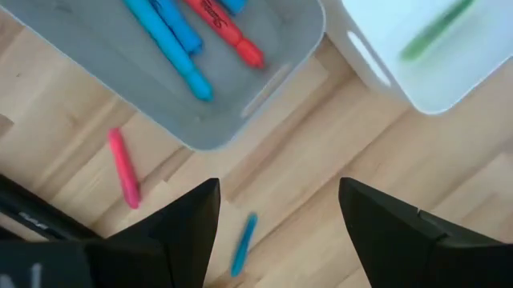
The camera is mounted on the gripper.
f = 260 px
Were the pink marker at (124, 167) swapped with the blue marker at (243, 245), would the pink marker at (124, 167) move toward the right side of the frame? Yes
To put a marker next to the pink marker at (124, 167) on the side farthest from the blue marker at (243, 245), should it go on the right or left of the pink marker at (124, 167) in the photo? Left
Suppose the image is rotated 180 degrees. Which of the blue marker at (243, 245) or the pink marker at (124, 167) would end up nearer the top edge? The blue marker
